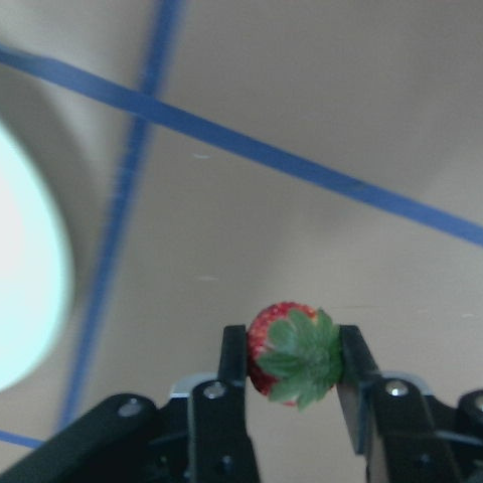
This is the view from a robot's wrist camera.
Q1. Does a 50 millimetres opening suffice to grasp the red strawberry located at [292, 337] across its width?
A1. yes

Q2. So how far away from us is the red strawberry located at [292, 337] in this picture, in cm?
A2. 13.0 centimetres

